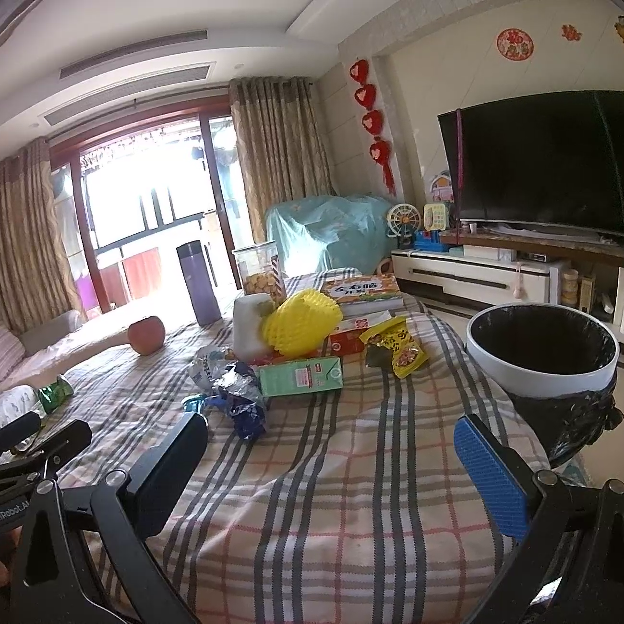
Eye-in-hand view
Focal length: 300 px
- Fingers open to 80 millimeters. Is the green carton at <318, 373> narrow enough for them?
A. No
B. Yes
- B. Yes
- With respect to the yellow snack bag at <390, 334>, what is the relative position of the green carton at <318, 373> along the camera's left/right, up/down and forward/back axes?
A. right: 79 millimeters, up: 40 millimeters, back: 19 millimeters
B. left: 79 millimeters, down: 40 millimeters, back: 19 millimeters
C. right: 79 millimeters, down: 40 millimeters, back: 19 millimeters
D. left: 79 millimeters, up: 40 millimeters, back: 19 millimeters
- B. left: 79 millimeters, down: 40 millimeters, back: 19 millimeters
